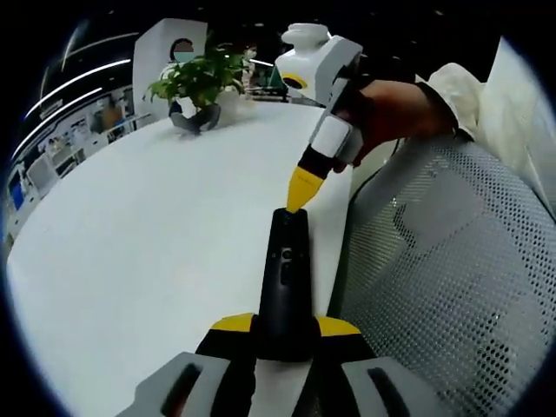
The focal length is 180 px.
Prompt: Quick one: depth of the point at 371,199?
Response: roughly 8.2 inches

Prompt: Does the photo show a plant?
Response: yes

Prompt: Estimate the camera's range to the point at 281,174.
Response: roughly 11.2 inches

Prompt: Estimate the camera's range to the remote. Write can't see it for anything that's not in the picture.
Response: roughly 4.6 inches

